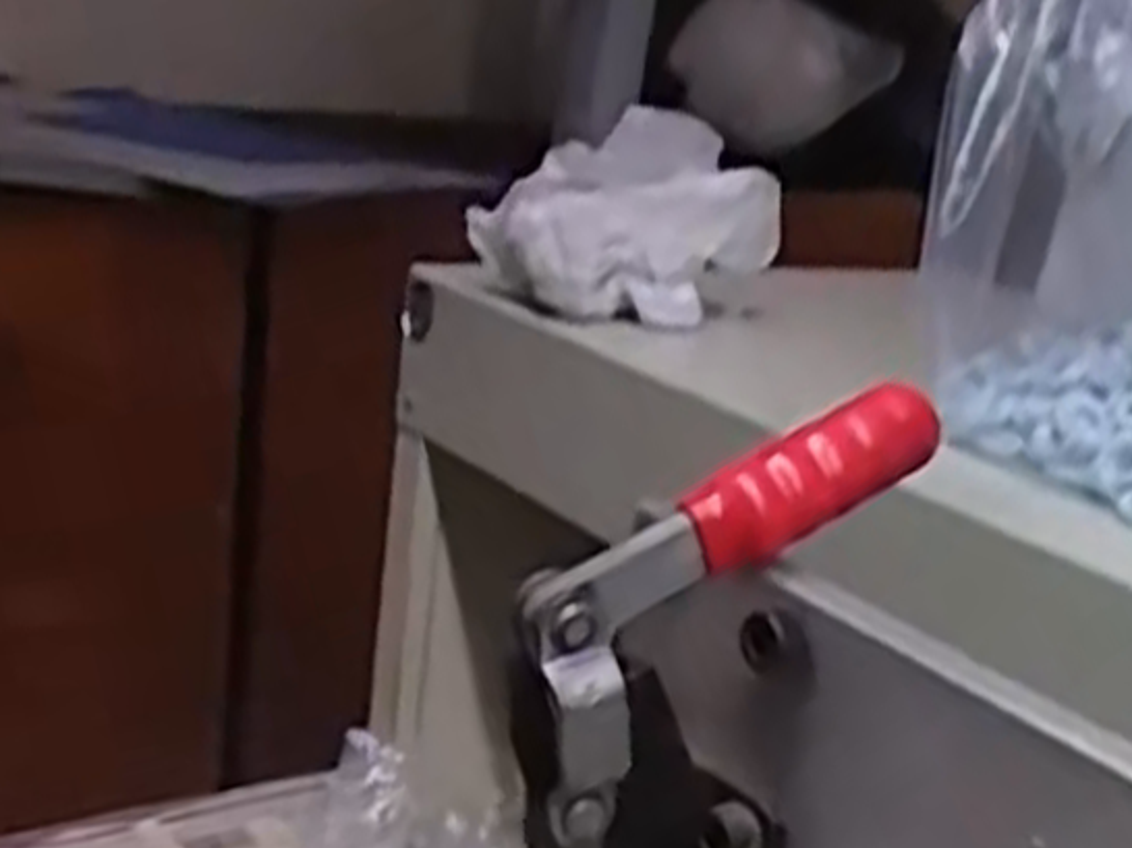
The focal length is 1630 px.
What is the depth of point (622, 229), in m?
0.522
